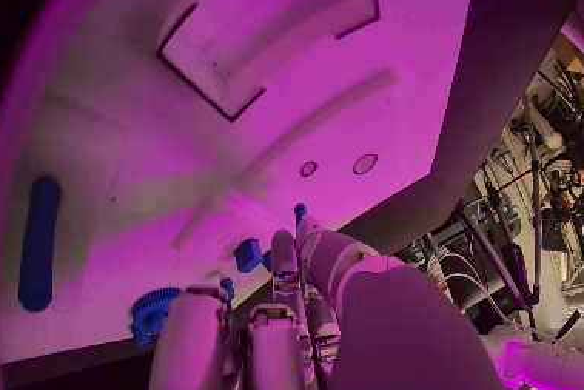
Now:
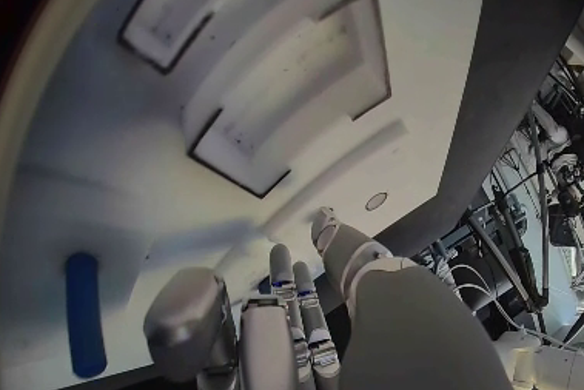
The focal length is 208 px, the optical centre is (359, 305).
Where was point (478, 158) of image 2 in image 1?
[473, 138]
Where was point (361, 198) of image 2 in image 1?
[348, 156]
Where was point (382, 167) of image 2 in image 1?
[372, 121]
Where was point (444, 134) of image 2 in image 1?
[439, 99]
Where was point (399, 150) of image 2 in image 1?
[391, 105]
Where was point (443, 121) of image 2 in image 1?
[437, 81]
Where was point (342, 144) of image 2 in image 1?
[328, 85]
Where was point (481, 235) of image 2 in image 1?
[474, 229]
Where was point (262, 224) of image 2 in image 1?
[239, 172]
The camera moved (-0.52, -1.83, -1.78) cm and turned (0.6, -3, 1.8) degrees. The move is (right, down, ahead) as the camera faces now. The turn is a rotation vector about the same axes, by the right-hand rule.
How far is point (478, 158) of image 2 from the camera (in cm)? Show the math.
In image 1: (473, 138)
Lens distortion: too large to triangulate
Estimated depth: about 22.3 cm
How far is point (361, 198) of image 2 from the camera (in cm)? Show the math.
In image 1: (348, 156)
Lens distortion: too large to triangulate
Estimated depth: about 16.3 cm
